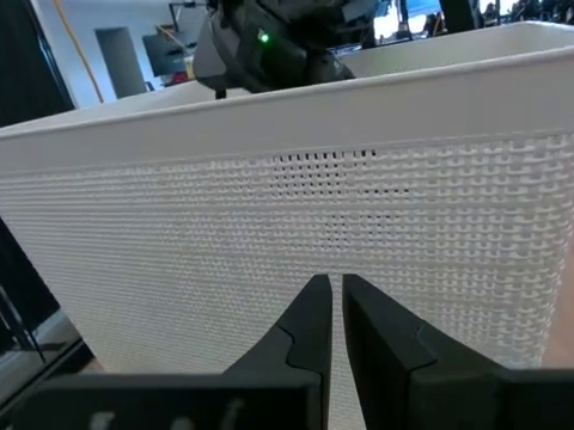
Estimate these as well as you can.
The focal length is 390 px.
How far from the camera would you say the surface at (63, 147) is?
21.2cm
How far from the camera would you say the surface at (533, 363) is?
18.0cm
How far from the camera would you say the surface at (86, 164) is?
21.3cm
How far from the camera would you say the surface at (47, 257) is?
27.3cm
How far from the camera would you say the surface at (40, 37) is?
179.8cm
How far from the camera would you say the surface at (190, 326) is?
25.5cm
